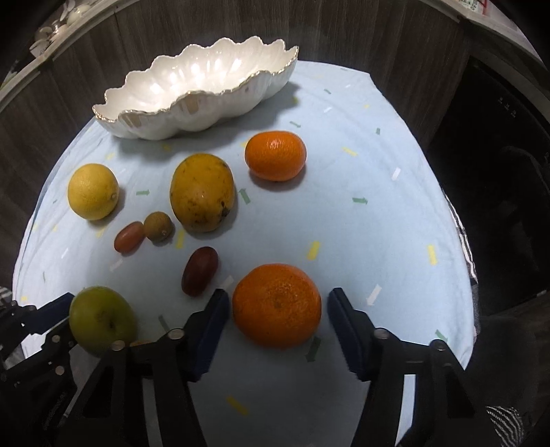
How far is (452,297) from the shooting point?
114 millimetres

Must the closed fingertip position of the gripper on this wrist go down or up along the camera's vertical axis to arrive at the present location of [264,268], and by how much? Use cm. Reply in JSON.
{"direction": "up", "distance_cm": 2.1}

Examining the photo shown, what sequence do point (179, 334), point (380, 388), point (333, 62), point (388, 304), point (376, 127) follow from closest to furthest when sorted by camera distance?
point (380, 388) → point (179, 334) → point (388, 304) → point (376, 127) → point (333, 62)

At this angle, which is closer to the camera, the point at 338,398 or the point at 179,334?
the point at 179,334

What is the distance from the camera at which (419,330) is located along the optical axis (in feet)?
0.356

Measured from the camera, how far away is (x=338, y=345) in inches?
4.28

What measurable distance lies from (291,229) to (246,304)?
0.067 m

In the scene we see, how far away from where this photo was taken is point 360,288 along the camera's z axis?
125 millimetres

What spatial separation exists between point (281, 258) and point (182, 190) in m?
0.079

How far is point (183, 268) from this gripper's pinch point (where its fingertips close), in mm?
68

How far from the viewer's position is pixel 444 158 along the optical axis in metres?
0.500

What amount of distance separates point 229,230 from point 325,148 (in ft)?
0.389

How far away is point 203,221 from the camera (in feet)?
0.426

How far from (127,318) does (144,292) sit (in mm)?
28

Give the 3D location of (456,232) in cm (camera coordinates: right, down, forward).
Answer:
(15.3, -0.4, 13.4)

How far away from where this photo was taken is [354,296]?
0.123 metres

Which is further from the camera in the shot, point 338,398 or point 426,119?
point 426,119

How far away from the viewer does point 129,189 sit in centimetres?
17.0

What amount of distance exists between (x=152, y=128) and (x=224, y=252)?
141mm

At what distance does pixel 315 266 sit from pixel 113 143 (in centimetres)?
30.5

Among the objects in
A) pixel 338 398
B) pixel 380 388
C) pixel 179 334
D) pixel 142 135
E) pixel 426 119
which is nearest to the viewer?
pixel 380 388

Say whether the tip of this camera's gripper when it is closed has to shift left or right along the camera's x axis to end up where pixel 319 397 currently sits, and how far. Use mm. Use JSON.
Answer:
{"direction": "right", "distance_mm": 23}

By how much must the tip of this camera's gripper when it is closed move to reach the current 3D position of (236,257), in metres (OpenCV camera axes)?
(-0.028, -0.023, 0.009)

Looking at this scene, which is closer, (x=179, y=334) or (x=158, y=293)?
(x=179, y=334)

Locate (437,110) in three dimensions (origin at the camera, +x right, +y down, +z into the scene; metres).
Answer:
(0.522, -0.414, 0.449)

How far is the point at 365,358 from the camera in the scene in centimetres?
6.4

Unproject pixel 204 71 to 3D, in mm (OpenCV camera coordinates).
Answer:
(-128, -289, 271)
